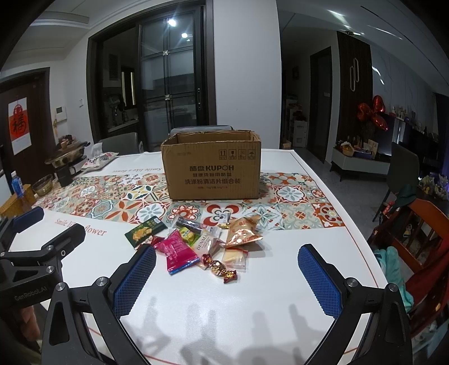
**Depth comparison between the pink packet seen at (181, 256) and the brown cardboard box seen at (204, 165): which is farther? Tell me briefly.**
The brown cardboard box.

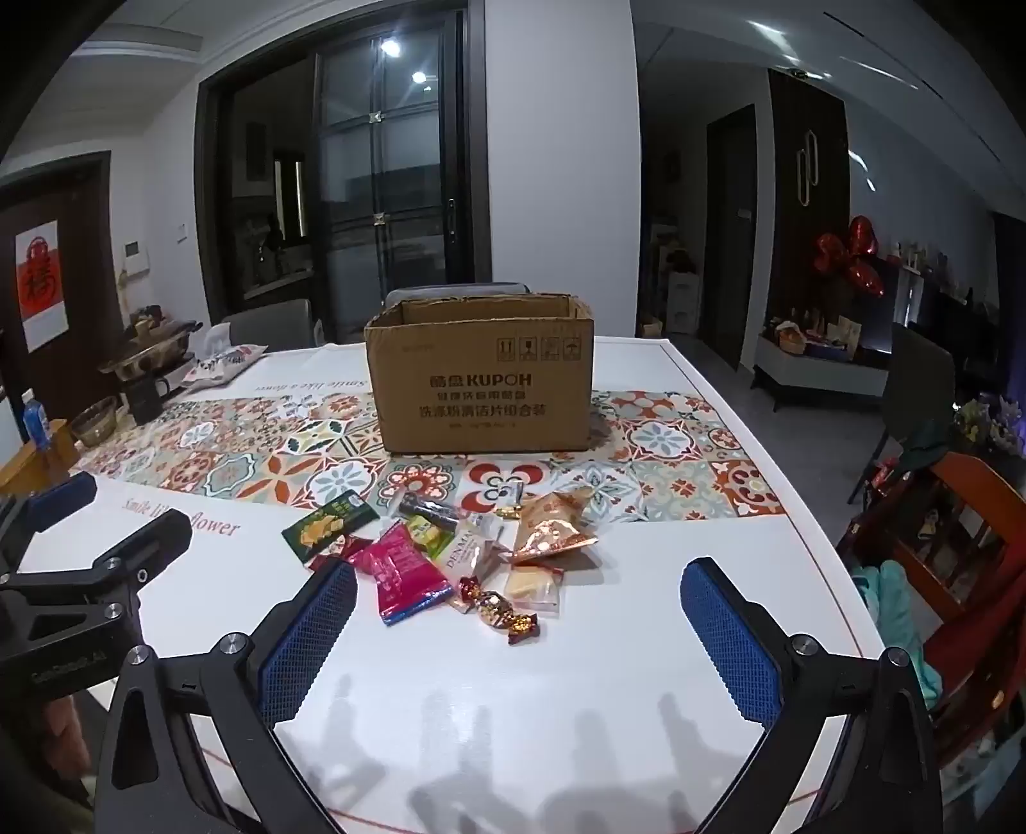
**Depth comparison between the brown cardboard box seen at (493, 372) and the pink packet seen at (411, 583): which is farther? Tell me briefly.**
The brown cardboard box.

